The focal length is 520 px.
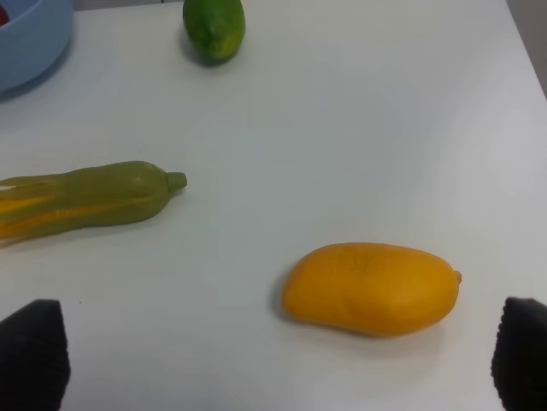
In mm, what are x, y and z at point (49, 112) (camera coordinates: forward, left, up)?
(539, 232, 96)

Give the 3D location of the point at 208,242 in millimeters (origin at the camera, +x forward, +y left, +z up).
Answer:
(436, 56, -31)

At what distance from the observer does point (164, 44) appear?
1.930 ft

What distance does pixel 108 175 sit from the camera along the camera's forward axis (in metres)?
0.434

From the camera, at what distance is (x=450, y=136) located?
1.591 ft

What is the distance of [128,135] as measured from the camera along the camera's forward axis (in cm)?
51.3

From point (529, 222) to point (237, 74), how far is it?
0.316 meters

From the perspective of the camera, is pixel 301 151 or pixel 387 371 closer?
pixel 387 371

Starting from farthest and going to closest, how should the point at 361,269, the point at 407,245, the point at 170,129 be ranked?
the point at 170,129, the point at 407,245, the point at 361,269

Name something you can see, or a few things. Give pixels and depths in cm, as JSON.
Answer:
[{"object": "mango", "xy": [369, 288], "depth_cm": 33.7}]

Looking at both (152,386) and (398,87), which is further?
(398,87)

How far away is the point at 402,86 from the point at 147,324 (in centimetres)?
33.2

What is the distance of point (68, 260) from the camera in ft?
1.430

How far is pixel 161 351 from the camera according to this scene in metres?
0.384

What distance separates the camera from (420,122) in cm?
49.7

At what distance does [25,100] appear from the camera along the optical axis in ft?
1.811

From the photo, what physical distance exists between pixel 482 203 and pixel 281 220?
169 mm

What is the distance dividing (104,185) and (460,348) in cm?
30.2
